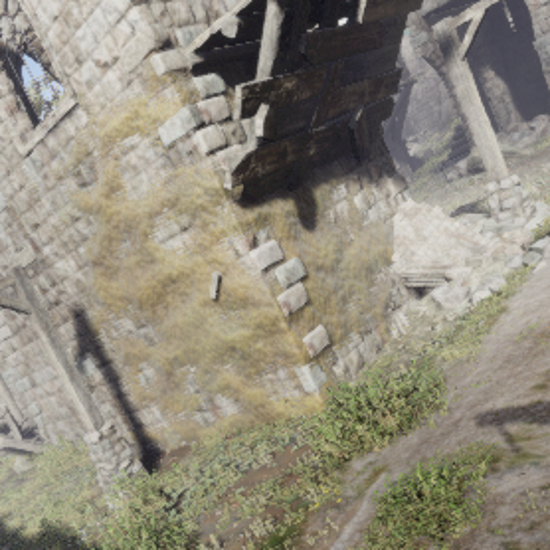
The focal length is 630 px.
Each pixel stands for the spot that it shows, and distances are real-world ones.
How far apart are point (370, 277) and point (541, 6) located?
56.0 feet

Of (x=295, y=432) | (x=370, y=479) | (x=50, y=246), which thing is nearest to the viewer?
(x=370, y=479)

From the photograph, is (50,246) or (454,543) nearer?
(454,543)

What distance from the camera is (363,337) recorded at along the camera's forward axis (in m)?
12.6

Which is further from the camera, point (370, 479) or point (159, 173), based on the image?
point (159, 173)

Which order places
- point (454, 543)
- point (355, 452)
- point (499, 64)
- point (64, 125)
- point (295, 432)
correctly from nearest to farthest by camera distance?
point (454, 543) → point (355, 452) → point (295, 432) → point (64, 125) → point (499, 64)

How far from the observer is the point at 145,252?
1203cm

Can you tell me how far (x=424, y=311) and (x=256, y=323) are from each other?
4241mm

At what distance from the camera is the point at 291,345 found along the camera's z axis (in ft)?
36.1

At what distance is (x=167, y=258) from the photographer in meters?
11.8

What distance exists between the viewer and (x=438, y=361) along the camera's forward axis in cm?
1093

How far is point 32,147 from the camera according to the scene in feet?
41.4

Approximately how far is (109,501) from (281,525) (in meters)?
4.68

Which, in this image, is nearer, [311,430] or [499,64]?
[311,430]

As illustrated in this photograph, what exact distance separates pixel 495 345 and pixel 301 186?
14.7 ft

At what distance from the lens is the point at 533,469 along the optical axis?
6729 mm

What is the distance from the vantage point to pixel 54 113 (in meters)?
12.1

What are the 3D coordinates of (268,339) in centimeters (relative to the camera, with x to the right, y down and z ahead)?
(-17, 116, 1120)

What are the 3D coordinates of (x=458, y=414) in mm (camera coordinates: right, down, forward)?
(2286, 1859, 8594)

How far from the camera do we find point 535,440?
727 centimetres

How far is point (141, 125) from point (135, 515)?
22.9 ft

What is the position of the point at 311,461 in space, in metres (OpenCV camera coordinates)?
(0.54, 2.84, 9.49)

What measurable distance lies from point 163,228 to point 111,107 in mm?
2196
